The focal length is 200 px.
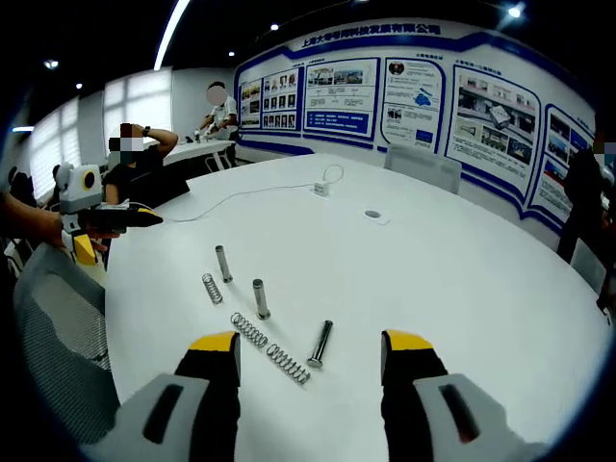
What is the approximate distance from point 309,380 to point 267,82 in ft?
13.18

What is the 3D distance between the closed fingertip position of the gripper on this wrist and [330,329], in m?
0.11

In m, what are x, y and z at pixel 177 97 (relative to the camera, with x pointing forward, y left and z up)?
(2.822, 2.851, 3.000)

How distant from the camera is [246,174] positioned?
752 mm

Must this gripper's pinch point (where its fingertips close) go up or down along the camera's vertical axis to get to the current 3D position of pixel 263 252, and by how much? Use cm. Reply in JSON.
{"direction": "up", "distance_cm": 3.7}

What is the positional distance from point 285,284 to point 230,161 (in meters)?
2.56

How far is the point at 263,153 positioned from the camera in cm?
370.4

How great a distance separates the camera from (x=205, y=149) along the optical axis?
1.80 meters

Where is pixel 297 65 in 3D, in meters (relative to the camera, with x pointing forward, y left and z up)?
(2.232, 0.202, 2.598)

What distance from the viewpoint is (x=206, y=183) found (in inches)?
26.31

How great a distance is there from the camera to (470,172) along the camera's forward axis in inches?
56.09

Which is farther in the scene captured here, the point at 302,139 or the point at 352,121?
the point at 302,139

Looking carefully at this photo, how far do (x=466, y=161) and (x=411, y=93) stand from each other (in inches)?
34.33

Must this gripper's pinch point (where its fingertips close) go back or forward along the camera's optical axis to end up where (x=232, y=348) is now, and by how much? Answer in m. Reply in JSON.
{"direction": "back", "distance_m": 0.041}

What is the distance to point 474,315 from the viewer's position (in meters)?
0.22

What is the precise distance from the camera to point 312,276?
0.30 metres

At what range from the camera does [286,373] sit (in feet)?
0.56

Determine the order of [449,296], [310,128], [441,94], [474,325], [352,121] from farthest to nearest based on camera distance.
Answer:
[310,128] → [352,121] → [441,94] → [449,296] → [474,325]

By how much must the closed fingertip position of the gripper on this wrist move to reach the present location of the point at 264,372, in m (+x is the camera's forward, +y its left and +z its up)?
(0.045, 0.052, -0.076)

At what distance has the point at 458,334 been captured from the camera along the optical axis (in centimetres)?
20.1

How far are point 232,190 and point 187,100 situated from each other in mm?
4442

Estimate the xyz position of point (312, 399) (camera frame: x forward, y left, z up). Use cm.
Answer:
(14.9, -0.1, -15.4)

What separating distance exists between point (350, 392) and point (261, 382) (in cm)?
8.9

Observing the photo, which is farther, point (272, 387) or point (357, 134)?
point (357, 134)

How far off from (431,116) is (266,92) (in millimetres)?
2858

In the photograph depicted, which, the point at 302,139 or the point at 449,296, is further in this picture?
the point at 302,139

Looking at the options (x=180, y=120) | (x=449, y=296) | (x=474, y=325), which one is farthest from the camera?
(x=180, y=120)
